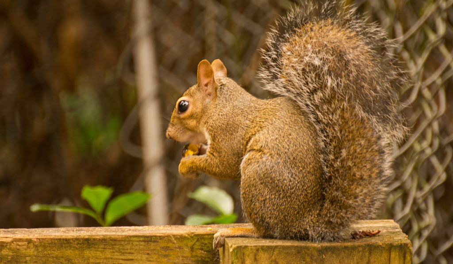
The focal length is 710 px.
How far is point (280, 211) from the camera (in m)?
0.584
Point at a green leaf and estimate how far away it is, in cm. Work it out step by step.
Position in the image: (65, 209)
Edge pixels: (31, 205), (101, 219)
Size in the image = sqrt((101 - 31)^2 + (219 - 205)^2) = 71 px
Real size: about 6.5 cm
Depth = focal length * real size / size in the image = 710 * 6.5 / 71 = 65.0 cm
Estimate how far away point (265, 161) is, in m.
0.588
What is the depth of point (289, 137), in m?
0.592
